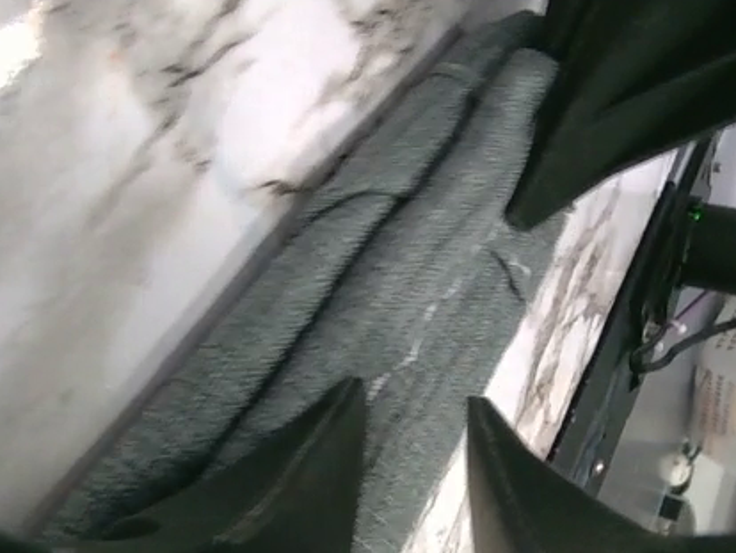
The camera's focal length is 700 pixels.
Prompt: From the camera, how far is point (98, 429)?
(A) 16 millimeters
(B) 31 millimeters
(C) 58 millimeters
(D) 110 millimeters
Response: D

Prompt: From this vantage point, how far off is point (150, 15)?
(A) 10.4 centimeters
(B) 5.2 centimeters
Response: A

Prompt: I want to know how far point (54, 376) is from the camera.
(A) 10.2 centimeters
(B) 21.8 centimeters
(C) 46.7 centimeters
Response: A

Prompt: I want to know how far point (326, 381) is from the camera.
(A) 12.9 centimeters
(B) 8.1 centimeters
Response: A

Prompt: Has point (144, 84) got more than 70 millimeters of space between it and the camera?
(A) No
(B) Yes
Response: B

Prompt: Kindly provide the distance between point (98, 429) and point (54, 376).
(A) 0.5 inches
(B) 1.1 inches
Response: A

